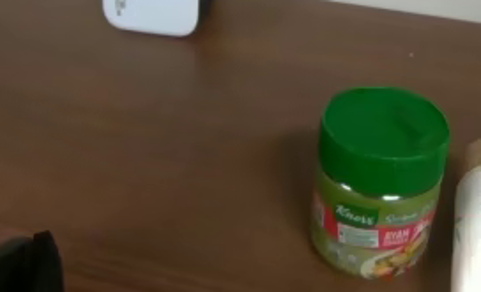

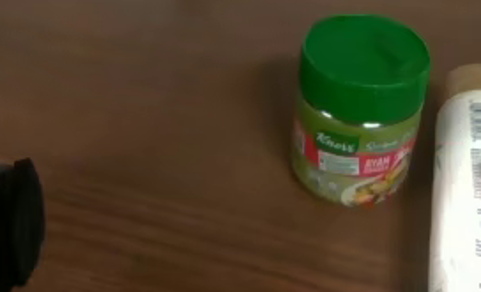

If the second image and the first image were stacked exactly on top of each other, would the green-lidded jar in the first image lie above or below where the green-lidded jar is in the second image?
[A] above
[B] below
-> [B] below
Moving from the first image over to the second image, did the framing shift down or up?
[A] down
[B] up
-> [A] down
